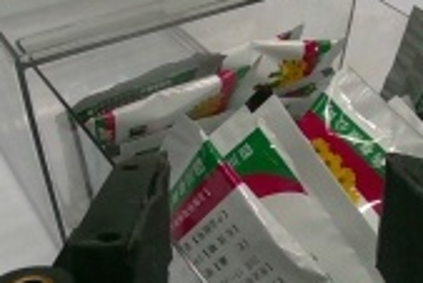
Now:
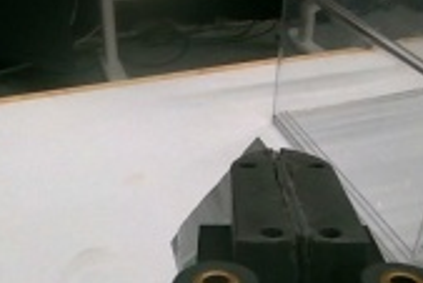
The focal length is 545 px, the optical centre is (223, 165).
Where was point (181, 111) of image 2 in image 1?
out of view
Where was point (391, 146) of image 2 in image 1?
[3, 100]
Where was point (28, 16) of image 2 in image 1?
out of view
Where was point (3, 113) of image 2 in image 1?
out of view
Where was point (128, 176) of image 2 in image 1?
out of view
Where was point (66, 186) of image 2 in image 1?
out of view
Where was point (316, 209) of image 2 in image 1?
on the gripper
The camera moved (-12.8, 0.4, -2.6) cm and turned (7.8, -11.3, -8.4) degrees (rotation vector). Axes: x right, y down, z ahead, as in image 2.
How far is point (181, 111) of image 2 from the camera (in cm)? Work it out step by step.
Match in image 1: out of view, so can't triangulate
Depth by eye: about 41.5 cm
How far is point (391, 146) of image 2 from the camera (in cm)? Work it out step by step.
Match in image 1: (3, 100)
Lens distortion: small
With the camera's turn undone = (3, 100) rotated by (-7.8, 11.3, 8.4) degrees = (127, 154)
Parallax in x = 127 - 391 = -264 px
Pixels from centre = 127 - 223 = -96 px
Depth = (focal length * move right - pixels from centre * move ahead) / parallax = (545 * (-12.8) - (-96) * (-2.6)) / (-264) = (-6976 - 249.6) / (-264) = -7225.6 / (-264) = 27.4 cm
